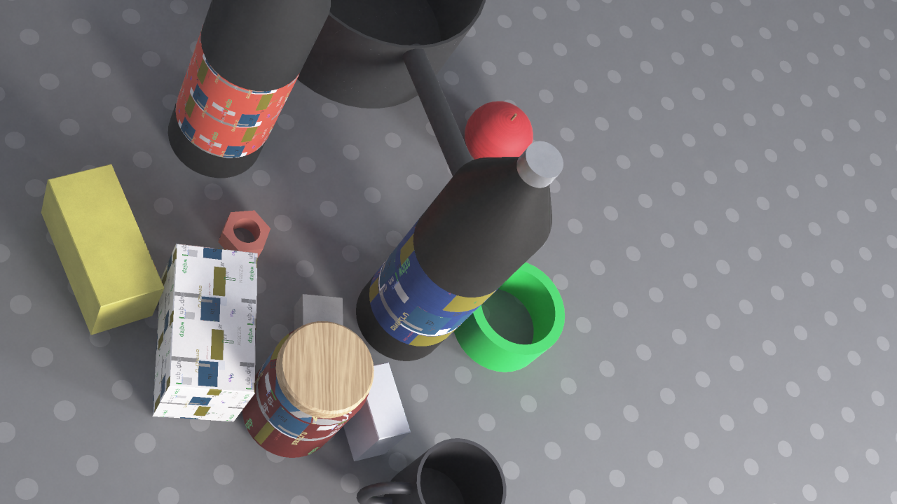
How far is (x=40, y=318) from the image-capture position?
101.2 centimetres

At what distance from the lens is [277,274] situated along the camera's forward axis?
110.9 cm

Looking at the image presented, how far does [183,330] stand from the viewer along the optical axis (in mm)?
970

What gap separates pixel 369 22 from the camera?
4.144ft

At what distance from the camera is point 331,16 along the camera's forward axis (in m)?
1.11

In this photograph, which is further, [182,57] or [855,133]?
[855,133]

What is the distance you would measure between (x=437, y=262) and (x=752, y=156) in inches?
22.46

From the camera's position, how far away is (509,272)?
0.96 m

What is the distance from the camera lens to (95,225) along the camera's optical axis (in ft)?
3.27

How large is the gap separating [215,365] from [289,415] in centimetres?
7.3

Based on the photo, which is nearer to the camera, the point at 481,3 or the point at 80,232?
the point at 80,232

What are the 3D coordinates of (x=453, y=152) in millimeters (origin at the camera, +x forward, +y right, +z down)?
(1071, 4, -87)

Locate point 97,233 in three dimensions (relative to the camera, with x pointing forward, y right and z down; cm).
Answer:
(99.3, -28.6, -1.5)

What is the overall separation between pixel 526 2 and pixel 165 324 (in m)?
0.59

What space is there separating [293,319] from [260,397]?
0.13 m

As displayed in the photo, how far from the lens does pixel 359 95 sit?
1197 mm

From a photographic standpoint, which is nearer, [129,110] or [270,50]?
[270,50]
